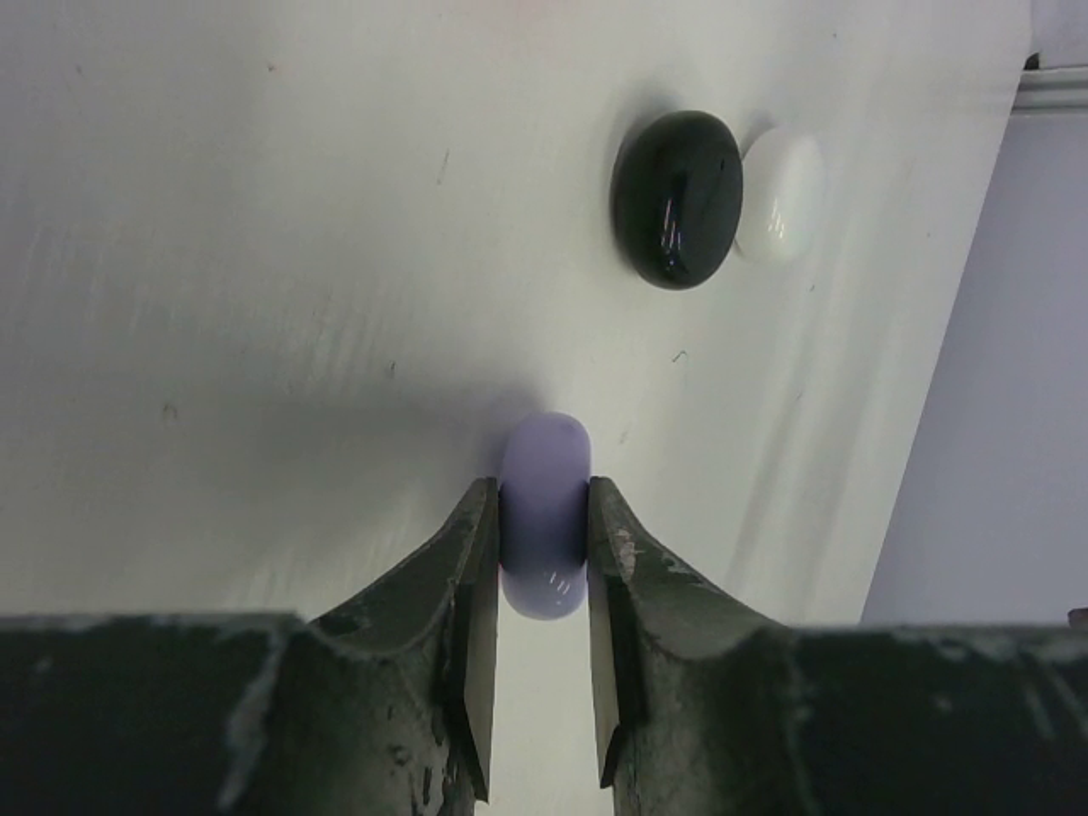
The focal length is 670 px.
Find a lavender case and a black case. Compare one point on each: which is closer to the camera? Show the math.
Lavender case: pixel (544, 446), depth ≈ 14.6 cm
Black case: pixel (679, 199), depth ≈ 17.4 cm
Comparison: 14.6 < 17.4
Answer: lavender case
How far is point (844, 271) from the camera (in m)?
0.35
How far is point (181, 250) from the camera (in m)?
0.10
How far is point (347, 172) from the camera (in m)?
0.12
